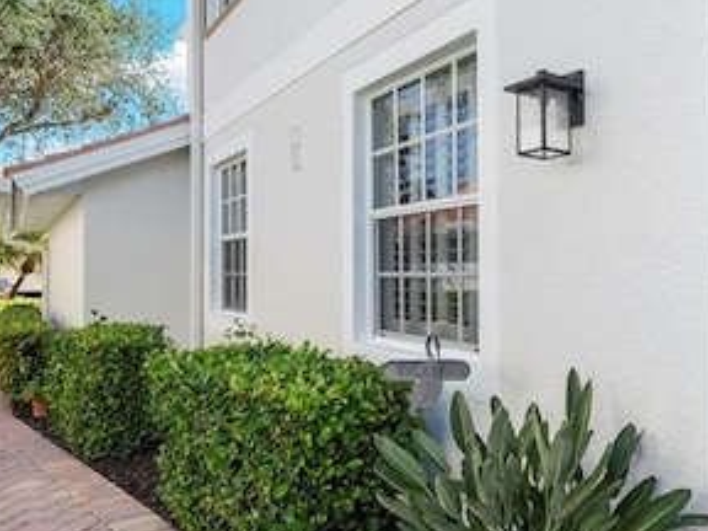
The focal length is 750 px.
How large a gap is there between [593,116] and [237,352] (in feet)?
9.15

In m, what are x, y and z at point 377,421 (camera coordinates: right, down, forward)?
(0.13, 0.73, 3.57)

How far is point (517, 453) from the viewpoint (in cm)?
275

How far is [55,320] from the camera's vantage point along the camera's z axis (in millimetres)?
13699

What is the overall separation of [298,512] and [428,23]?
2.70m

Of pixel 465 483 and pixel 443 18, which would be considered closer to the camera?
pixel 465 483

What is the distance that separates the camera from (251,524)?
144 inches

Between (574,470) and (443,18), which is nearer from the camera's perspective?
(574,470)

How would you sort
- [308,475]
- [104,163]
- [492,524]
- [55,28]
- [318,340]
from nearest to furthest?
[492,524], [308,475], [318,340], [104,163], [55,28]

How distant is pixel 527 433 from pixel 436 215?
1.99 m

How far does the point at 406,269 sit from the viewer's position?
4.96m

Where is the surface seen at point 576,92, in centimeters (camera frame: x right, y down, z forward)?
(94, -74, 303)

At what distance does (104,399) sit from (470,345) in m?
3.87

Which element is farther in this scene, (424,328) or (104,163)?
(104,163)

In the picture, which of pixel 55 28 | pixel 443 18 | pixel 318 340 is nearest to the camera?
pixel 443 18

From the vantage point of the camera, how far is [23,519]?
17.5 feet

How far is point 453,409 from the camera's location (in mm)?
3137

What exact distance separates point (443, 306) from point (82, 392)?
3.85m

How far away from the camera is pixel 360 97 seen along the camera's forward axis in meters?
5.31

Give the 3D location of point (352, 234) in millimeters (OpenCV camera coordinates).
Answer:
(26, -216, 5318)

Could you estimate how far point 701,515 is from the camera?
2518 mm

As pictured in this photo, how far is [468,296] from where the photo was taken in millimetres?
4231

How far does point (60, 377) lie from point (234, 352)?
11.6ft
